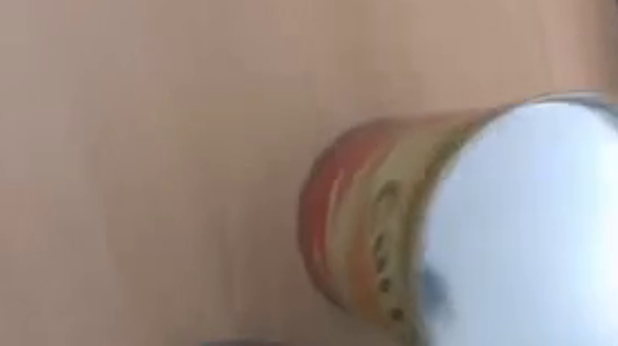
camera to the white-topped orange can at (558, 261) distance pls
It's roughly 14.0 cm from the lens.
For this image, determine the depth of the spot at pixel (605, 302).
Close to 14.3 cm.
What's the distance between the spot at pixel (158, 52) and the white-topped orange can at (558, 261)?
The distance is about 12.9 cm.
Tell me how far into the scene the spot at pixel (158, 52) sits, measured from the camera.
21.6 cm from the camera.
